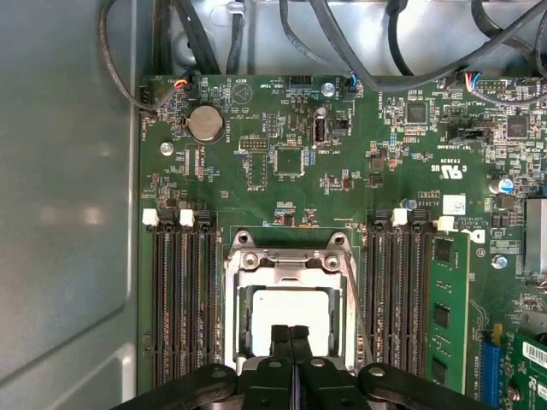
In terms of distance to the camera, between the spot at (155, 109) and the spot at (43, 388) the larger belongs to the spot at (155, 109).
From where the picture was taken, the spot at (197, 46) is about 20.9 centimeters away.
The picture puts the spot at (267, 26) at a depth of 21.4 centimeters.
